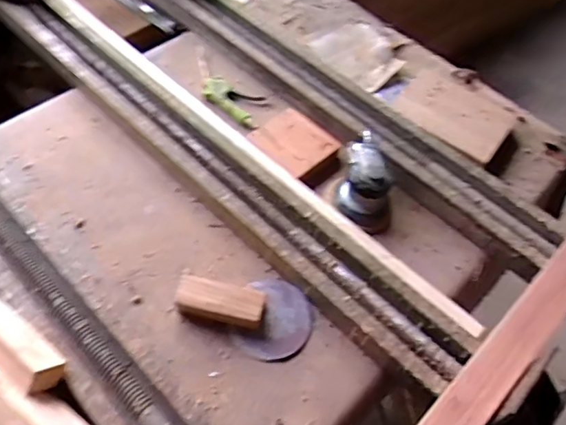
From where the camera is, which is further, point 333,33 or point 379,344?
point 333,33

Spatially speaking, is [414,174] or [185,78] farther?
[185,78]

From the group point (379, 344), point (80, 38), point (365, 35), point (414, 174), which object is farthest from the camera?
point (365, 35)

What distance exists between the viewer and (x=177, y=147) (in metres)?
0.886

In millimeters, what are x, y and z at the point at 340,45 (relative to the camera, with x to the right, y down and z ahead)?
(130, -380, 1195)

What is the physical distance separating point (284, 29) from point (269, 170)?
1.488 feet

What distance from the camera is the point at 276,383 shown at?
0.711 m

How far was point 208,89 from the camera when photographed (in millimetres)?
1048

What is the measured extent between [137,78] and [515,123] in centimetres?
74.1

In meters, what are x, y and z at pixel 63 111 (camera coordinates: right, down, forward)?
(-0.439, -0.202, 1.036)

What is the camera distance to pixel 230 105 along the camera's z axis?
1029 millimetres

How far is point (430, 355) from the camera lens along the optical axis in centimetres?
72.6

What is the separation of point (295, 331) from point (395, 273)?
171mm

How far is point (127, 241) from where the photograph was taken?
83.5 centimetres

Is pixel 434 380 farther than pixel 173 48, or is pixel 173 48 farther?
pixel 173 48

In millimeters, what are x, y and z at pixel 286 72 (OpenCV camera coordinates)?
(7, -284, 1066)

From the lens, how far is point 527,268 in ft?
2.739

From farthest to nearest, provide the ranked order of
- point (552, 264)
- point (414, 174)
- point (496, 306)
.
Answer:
point (496, 306), point (414, 174), point (552, 264)

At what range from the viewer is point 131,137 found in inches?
37.25

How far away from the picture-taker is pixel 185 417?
0.638 metres

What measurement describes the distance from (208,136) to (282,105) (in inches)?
7.47

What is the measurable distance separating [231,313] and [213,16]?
0.722 meters

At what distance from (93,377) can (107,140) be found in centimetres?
47.1
